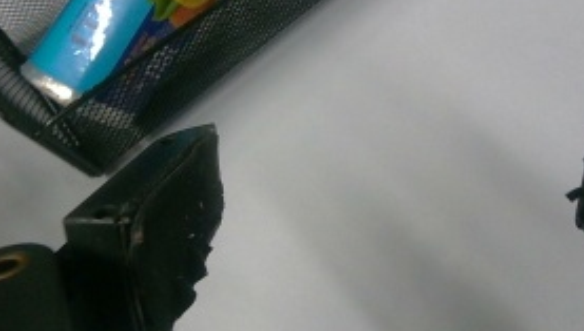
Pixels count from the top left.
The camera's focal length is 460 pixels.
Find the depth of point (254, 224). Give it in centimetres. Looking through the camera, point (254, 224) is about 24.6 centimeters away.
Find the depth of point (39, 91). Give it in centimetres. Looking through the camera, point (39, 91) is about 24.6 centimeters away.
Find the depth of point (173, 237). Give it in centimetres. Looking through the camera, point (173, 237) is about 7.9 centimeters away.
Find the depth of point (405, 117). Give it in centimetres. Looking through the camera, point (405, 117) is about 25.0 centimeters away.
